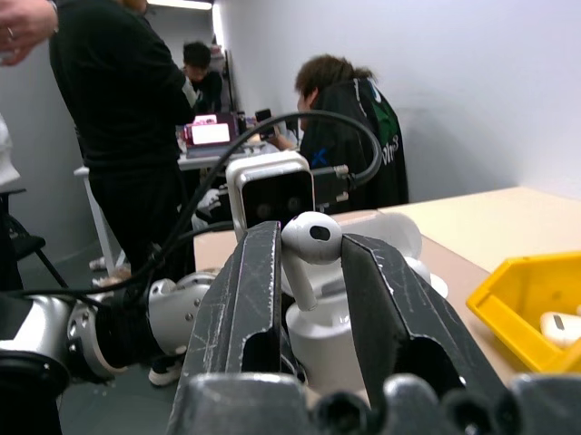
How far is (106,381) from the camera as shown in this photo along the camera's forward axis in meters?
0.27

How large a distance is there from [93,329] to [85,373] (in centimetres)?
3.4

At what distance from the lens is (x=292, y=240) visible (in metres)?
0.10

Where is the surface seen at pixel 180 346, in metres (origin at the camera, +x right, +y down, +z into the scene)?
(-0.079, 0.099, 0.267)

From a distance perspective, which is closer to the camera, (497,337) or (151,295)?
(151,295)

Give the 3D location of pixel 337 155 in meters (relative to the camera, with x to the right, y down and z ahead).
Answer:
(0.140, -0.162, 0.987)

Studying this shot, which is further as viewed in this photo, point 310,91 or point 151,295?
point 310,91

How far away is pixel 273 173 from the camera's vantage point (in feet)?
0.62

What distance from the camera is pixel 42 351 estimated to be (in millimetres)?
240

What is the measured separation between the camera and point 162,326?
261 millimetres

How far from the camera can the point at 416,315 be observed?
0.207ft

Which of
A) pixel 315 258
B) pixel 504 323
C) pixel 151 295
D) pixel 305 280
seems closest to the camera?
pixel 315 258

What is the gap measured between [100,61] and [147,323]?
0.90 metres

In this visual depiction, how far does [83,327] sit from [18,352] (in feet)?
0.13

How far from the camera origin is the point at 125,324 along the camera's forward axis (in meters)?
0.26

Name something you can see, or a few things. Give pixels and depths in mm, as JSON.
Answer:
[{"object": "bin", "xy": [536, 312], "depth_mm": 364}]

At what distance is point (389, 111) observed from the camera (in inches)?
42.79

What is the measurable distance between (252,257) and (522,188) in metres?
0.92
